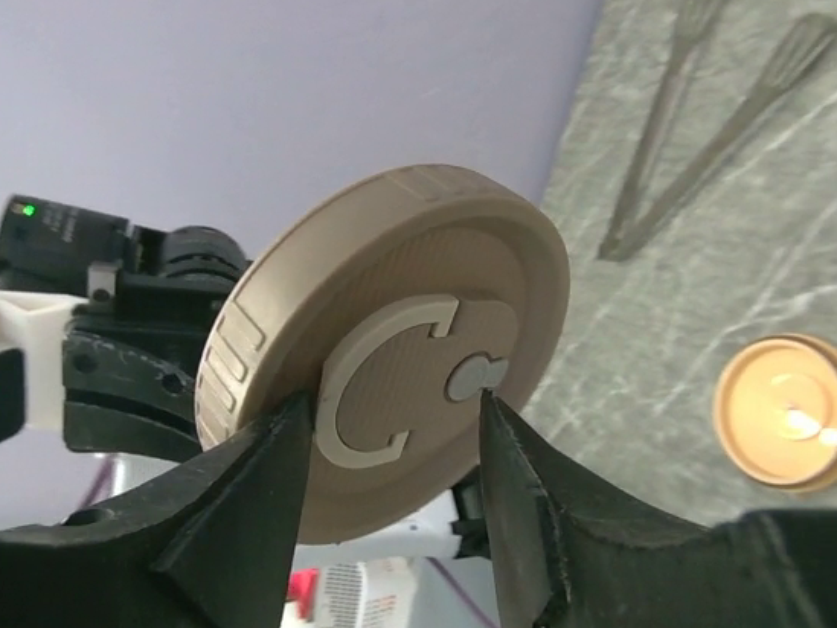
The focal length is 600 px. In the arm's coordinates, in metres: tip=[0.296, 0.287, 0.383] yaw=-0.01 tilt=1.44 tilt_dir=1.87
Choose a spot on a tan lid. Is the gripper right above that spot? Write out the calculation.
Tan lid: at (792, 406)
Spot straight below the gripper: (393, 407)
Error right in the picture ≈ -0.149 m, after correcting for the viewing angle (in raw pixels, the point is right of the landing spot)
Error up in the picture ≈ 0.066 m
Picture right, in the arm's axes = (cos(yaw), sin(yaw)) = (cos(-0.01), sin(-0.01)) = (1.000, -0.010)
Picture up, in the arm's axes = (-sin(yaw), cos(yaw)) = (0.010, 1.000)
Move = error right * picture right + error up * picture up = -0.149 * (1.000, -0.010) + 0.066 * (0.010, 1.000) = (-0.148, 0.067) m
New position = tip + move = (0.296, 0.287) + (-0.148, 0.067) = (0.148, 0.354) m
Length of the move = sqrt((-0.148)^2 + 0.067^2) = 0.162 m
Lined up (within 0.02 m)? 0.162 >= 0.02, so no
